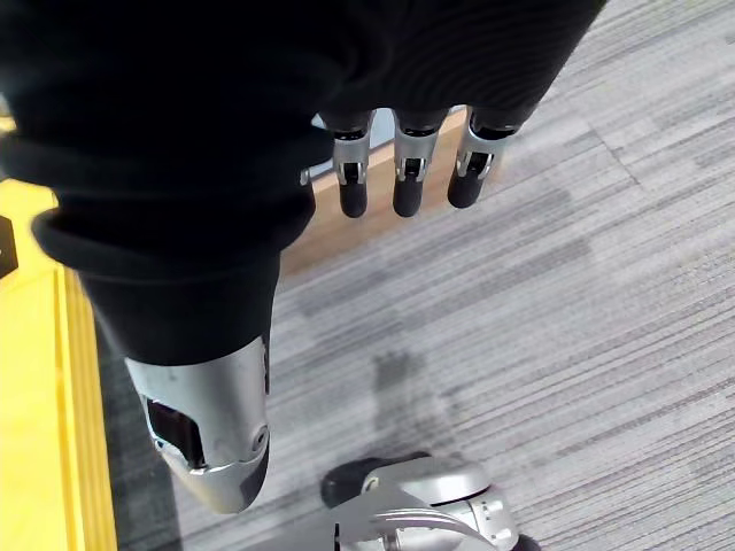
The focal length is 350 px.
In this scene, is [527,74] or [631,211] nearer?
[527,74]

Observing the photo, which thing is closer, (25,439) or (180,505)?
(25,439)

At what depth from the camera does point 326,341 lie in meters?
0.63

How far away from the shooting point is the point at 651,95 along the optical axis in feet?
2.08

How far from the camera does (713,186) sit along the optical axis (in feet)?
1.84

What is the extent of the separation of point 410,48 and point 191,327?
0.207 ft

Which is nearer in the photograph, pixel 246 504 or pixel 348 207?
pixel 246 504

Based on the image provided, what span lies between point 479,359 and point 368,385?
0.19 metres

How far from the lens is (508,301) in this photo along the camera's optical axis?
580 mm

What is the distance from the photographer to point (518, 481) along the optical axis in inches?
19.73

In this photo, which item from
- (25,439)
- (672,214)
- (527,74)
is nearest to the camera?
(527,74)

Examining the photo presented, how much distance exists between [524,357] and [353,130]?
0.53m

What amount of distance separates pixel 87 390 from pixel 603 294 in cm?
78.9

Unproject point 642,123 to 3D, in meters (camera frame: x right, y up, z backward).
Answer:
(0.514, 0.296, -0.622)

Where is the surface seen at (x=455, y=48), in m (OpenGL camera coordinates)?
(0.019, 0.046, -0.068)

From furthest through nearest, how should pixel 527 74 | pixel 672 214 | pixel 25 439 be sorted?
pixel 672 214
pixel 25 439
pixel 527 74

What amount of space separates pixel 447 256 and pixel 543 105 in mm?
364

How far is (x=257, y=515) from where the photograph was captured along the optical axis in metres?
0.56

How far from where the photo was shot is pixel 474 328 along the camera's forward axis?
578 mm

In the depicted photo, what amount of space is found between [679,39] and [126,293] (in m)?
1.02

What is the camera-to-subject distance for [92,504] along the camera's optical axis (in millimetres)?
435

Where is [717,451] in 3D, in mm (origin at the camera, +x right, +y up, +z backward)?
(490, -223, -461)

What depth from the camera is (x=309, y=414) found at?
0.59 metres
